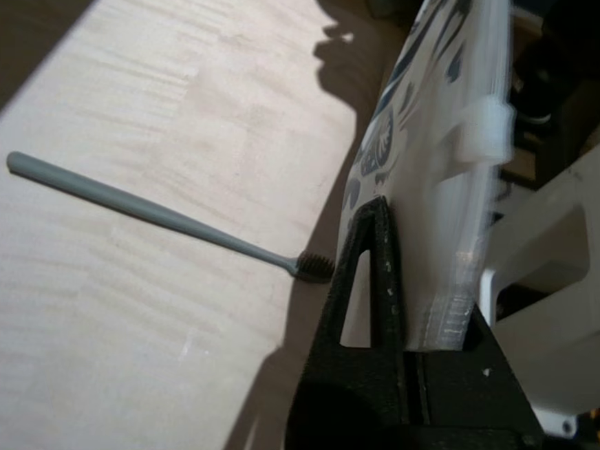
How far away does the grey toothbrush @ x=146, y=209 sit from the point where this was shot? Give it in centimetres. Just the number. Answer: 24.9
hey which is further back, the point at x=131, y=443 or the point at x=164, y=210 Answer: point at x=164, y=210
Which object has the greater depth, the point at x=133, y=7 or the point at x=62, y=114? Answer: point at x=133, y=7
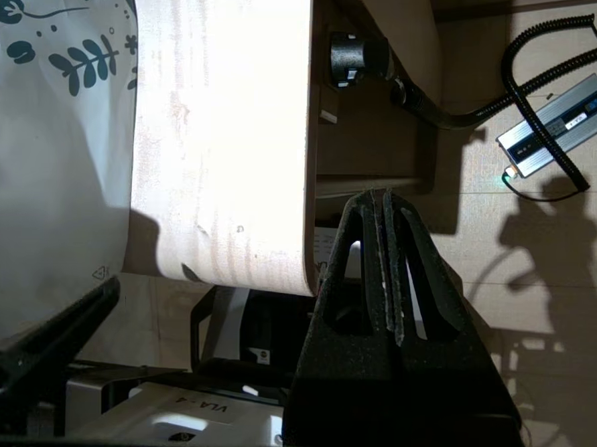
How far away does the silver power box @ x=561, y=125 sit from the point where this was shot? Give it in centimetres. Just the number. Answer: 80.0
